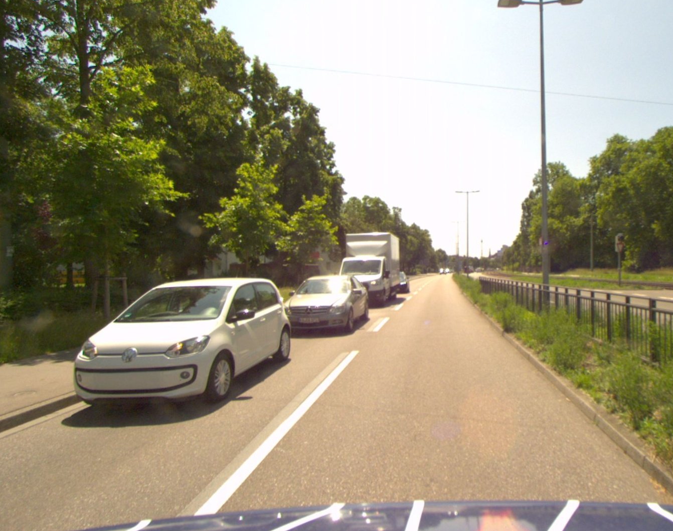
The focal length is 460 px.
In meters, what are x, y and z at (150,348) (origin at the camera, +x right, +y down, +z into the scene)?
(-2.03, 0.95, 5.68)

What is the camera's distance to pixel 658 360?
5.16m

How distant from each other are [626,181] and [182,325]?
228 ft

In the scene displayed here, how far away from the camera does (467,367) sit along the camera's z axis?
718 centimetres

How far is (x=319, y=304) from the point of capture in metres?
11.4

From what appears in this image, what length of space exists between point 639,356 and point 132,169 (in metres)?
11.3

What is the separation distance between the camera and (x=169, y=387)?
530 centimetres

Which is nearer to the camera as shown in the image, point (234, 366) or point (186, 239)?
point (234, 366)

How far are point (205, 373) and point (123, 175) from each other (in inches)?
291

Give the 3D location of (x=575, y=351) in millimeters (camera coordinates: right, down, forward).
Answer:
(3653, 1314, 6369)

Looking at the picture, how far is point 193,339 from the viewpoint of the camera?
5807 mm

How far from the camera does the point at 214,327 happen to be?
19.9 ft

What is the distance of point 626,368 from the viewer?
4714 millimetres

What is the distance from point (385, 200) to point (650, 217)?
1481 inches

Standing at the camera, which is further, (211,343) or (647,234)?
(647,234)

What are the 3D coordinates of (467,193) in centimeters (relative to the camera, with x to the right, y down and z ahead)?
(1240, -674, 4114)

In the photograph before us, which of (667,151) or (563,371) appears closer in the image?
(563,371)

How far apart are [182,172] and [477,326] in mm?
17415

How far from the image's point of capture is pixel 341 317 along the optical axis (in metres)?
11.1

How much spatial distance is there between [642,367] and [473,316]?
9377mm

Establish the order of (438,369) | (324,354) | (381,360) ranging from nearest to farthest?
1. (438,369)
2. (381,360)
3. (324,354)

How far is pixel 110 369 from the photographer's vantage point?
5.50 meters

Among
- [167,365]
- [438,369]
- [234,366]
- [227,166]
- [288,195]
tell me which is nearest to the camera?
[167,365]
